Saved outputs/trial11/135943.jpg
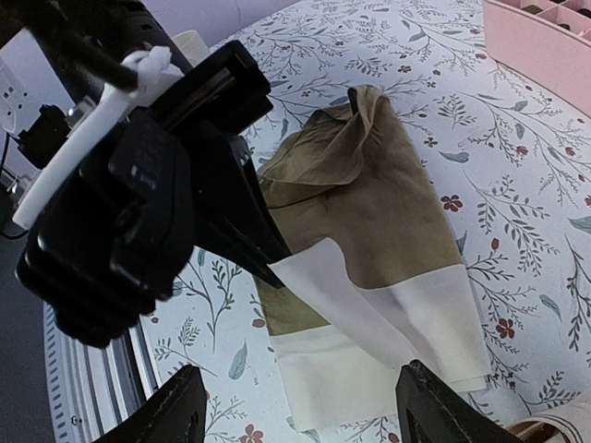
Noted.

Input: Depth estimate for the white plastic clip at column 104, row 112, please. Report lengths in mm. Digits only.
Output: 51
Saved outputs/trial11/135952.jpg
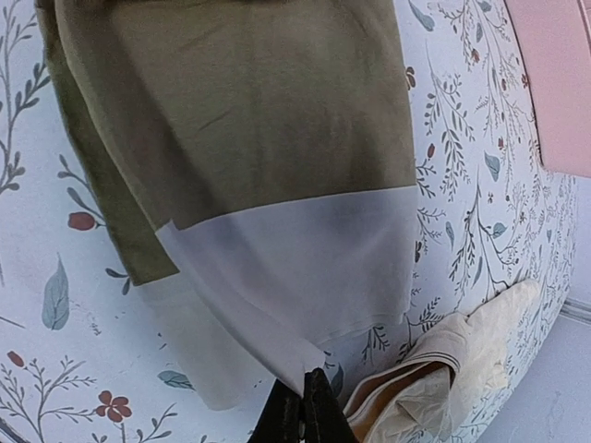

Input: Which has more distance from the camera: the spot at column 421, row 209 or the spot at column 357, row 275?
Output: spot at column 421, row 209
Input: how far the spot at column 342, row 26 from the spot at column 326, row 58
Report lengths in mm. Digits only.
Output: 20
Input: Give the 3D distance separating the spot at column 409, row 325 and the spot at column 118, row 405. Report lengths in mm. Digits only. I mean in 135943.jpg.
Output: 256
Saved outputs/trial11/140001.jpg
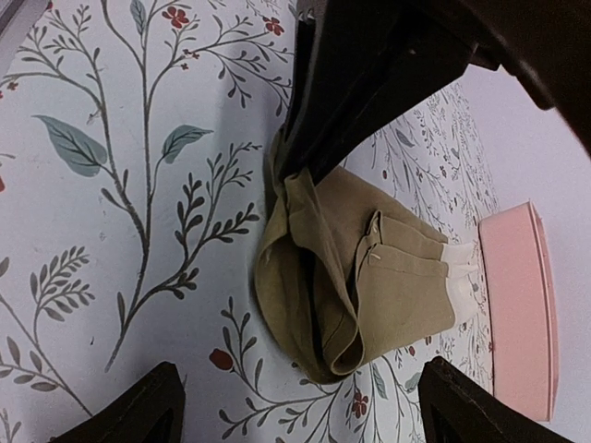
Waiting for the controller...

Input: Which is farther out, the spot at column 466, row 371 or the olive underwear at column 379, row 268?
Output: spot at column 466, row 371
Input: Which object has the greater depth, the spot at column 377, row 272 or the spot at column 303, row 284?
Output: spot at column 377, row 272
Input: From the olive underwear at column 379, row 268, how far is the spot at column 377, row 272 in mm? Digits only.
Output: 4
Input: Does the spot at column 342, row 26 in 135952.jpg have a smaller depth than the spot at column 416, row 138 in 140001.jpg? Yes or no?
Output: Yes
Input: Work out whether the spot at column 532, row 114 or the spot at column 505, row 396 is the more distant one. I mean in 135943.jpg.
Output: spot at column 532, row 114
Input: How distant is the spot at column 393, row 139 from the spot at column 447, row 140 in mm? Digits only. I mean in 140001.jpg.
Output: 187
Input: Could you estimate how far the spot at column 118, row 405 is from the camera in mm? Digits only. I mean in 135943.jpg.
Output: 217
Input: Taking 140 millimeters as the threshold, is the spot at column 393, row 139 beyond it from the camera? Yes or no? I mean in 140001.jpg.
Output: Yes
